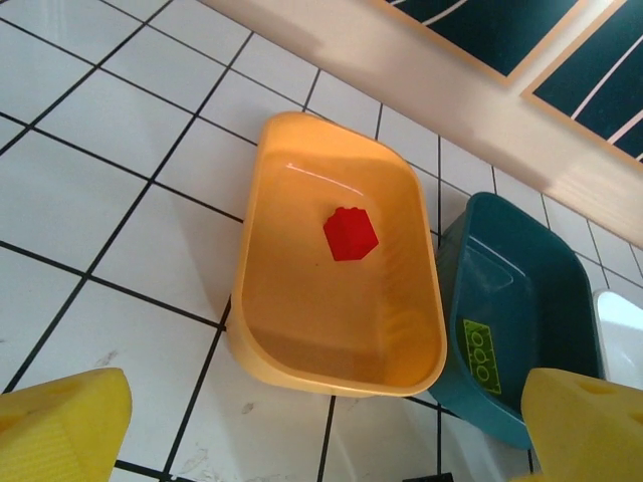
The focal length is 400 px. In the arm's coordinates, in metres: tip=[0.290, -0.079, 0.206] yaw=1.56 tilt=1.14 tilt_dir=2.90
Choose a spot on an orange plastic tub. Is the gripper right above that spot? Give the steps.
Orange plastic tub: at (354, 328)
Spot straight below the gripper: (176, 472)
Offset right in the image ≈ 0.123 m
Offset up in the image ≈ 0.114 m
Image right, in the arm's axes = (cos(yaw), sin(yaw)) = (cos(1.56), sin(1.56)) = (0.011, 1.000)
Image up, in the arm's axes = (-sin(yaw), cos(yaw)) = (-1.000, 0.011)
Move = offset right × image right + offset up × image up = 0.123 × (0.011, 1.000) + 0.114 × (-1.000, 0.011) = (-0.113, 0.124) m
New position = tip + move = (0.290, -0.079) + (-0.113, 0.124) = (0.177, 0.045) m
Distance to move = √((-0.113)² + 0.124²) = 0.168 m
Lined up (within 0.02 m)? 0.168 ≥ 0.02, so no
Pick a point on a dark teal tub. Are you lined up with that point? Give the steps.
Dark teal tub: at (514, 283)
Spot straight below the gripper: (176, 472)
Offset right in the image ≈ 0.347 m
Offset up in the image ≈ 0.215 m
Image right, in the arm's axes = (cos(yaw), sin(yaw)) = (cos(1.56), sin(1.56)) = (0.011, 1.000)
Image up, in the arm's axes = (-sin(yaw), cos(yaw)) = (-1.000, 0.011)
Move = offset right × image right + offset up × image up = 0.347 × (0.011, 1.000) + 0.215 × (-1.000, 0.011) = (-0.211, 0.349) m
New position = tip + move = (0.290, -0.079) + (-0.211, 0.349) = (0.079, 0.270) m
Distance to move = √((-0.211)² + 0.349²) = 0.408 m
Lined up (within 0.02 m)? 0.408 ≥ 0.02, so no
